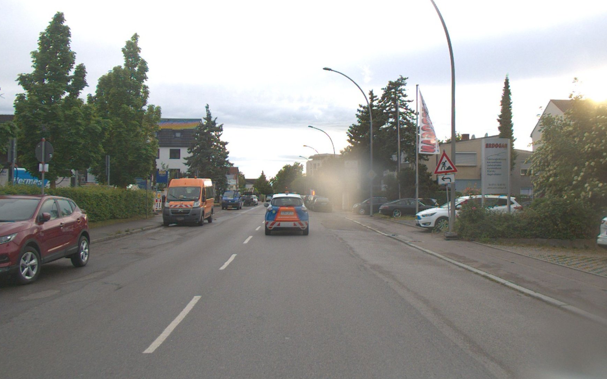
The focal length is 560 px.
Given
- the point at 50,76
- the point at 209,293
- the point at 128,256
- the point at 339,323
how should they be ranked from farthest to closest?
the point at 50,76, the point at 128,256, the point at 209,293, the point at 339,323

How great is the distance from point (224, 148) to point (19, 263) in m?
64.6

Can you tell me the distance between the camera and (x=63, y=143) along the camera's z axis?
24.8 metres

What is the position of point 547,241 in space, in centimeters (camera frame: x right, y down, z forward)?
(806, 165, 1853)

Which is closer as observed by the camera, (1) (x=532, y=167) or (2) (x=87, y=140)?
(2) (x=87, y=140)

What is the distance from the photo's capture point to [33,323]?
7.04m

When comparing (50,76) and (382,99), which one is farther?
(382,99)

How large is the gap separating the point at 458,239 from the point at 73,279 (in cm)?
1236

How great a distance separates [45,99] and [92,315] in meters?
18.1

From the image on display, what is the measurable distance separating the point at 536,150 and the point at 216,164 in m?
55.5

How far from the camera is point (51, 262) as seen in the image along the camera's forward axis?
37.5ft

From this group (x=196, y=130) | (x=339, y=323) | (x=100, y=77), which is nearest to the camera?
(x=339, y=323)

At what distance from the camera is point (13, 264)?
9696mm

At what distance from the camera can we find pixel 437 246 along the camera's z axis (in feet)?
54.7

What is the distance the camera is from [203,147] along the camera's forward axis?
7396 centimetres

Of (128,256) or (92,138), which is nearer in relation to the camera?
(128,256)

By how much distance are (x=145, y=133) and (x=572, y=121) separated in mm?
23754

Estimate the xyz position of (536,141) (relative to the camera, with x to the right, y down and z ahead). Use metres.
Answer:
(10.65, -2.10, 25.62)

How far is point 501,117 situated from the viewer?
51.9 m

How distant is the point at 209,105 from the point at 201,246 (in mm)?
58759

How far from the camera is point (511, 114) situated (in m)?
51.5

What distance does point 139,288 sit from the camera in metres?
9.40

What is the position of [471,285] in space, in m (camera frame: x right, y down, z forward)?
(2.95, 1.60, 9.80)
